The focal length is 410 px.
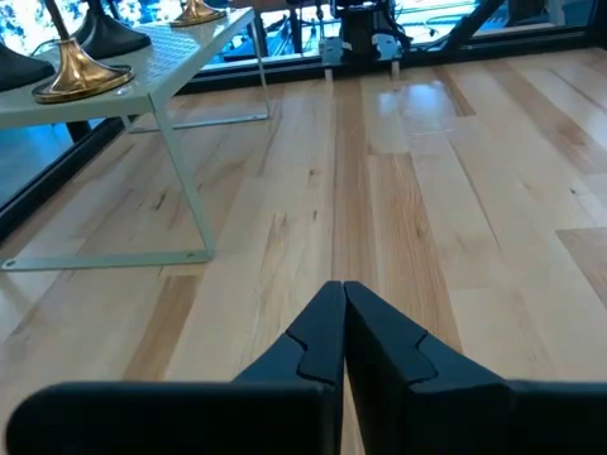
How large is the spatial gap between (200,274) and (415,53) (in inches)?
21.68

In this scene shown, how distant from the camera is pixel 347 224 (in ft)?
1.163

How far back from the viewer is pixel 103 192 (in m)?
0.472

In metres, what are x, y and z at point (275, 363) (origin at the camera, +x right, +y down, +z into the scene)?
(-0.004, 0.021, 0.064)

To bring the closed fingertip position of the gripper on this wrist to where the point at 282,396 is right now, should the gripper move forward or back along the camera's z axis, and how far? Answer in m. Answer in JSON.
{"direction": "back", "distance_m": 0.074}

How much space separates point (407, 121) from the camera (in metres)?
0.510

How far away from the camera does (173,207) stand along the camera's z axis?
0.422 meters

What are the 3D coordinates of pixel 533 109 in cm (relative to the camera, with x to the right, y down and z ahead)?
(27.6, -14.2, 48.8)

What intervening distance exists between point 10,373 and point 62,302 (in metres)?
0.065

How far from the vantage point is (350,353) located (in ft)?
0.289

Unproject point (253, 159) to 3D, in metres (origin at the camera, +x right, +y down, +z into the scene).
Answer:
(-0.059, -0.080, 0.485)

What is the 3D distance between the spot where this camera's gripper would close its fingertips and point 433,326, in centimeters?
16.7

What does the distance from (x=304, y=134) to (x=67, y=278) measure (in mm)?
313

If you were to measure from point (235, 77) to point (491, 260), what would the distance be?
589mm

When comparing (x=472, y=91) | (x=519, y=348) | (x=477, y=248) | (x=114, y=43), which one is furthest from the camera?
(x=472, y=91)

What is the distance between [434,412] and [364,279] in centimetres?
25.2

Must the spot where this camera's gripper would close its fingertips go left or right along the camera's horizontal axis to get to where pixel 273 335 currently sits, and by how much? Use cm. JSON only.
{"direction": "left", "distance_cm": 3.1}

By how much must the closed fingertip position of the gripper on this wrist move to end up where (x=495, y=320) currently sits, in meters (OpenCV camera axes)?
(0.108, 0.038, 0.142)

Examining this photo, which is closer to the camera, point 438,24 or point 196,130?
point 196,130

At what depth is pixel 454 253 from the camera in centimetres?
30.6

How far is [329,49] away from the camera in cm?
69.0

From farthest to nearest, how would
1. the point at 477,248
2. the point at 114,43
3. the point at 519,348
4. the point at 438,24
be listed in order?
the point at 438,24, the point at 114,43, the point at 477,248, the point at 519,348

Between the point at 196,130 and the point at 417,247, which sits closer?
the point at 417,247

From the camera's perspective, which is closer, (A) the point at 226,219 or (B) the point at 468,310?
(B) the point at 468,310

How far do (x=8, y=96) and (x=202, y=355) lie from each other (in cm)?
24.8

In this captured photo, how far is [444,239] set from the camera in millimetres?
320

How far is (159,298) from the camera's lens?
12.24 inches
